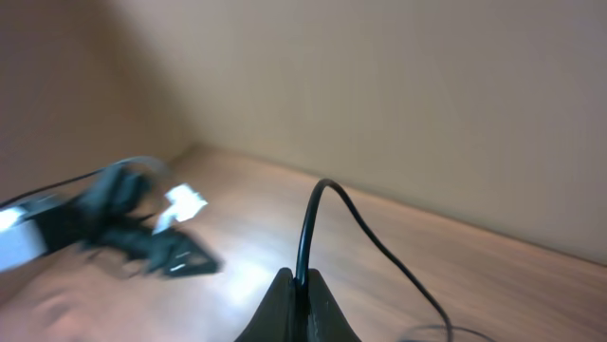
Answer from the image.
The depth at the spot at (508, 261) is 57.3 centimeters.
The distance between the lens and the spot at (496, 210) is 58.0 centimeters.
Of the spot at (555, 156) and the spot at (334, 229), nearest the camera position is the spot at (555, 156).
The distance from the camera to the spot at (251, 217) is 80.3 centimeters.
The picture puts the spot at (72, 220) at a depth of 39.6 centimeters.
